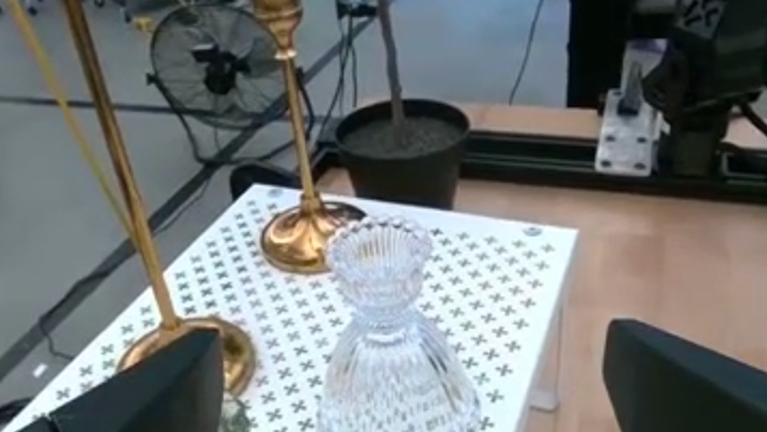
How far past the fingertips, in the pointing direction, is the brass candlestick at pixel (293, 239)?
27.5 cm.
In the photo, does the brass candlestick at pixel (293, 239) appear to the left of the hand? (Y/N)
Y.
